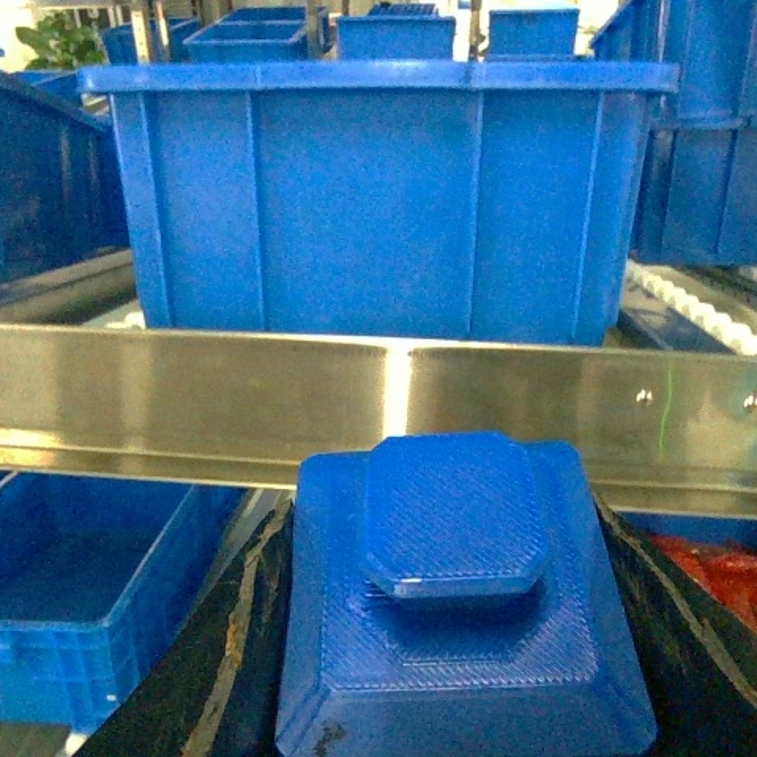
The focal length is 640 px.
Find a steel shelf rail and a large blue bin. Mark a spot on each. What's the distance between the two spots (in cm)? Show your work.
Steel shelf rail: pixel (2, 395), depth: about 39.3 cm
Large blue bin: pixel (388, 212), depth: about 38.4 cm
Offset across the image: about 26.3 cm
Depth offset = 39.3 - 38.4 = 0.9 cm
Distance = sqrt(offset across the image^2 + depth offset^2) = sqrt(26.3^2 + 0.9^2) = 26.3 cm
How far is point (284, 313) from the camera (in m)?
0.418
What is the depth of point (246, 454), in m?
0.386
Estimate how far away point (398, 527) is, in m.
0.071
